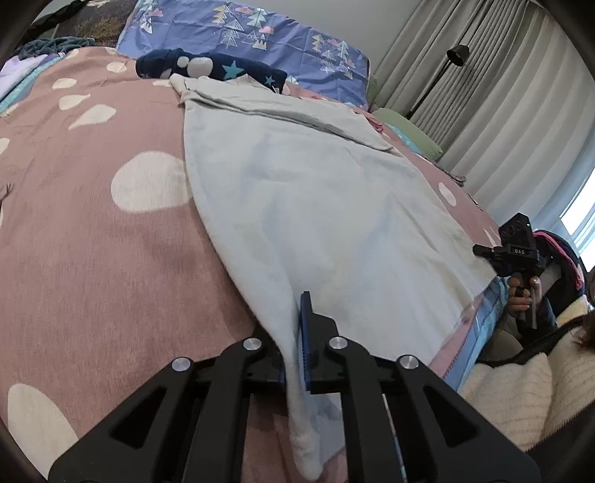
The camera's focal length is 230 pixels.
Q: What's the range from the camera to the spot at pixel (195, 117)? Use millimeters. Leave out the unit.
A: 208
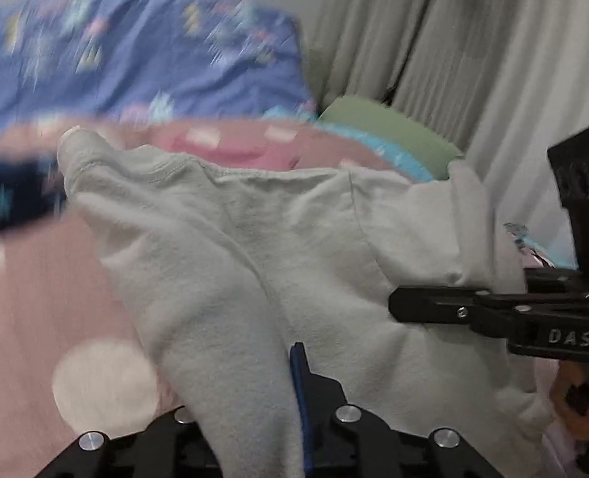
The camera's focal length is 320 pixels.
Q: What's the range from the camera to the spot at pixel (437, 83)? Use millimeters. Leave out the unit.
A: 994
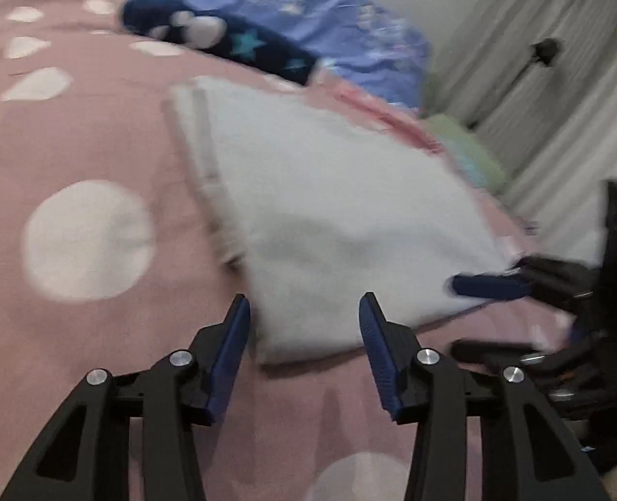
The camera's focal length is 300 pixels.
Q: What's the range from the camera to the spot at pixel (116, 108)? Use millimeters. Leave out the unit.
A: 170
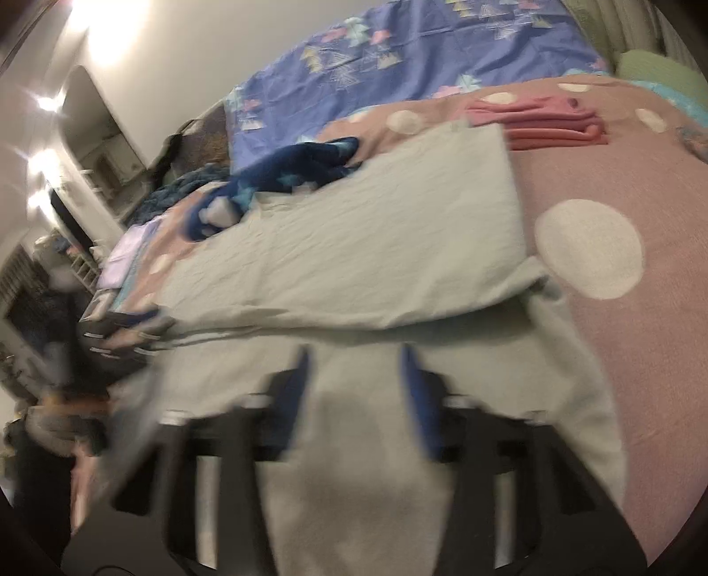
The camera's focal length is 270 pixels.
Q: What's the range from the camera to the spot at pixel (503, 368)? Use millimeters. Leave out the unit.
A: 86
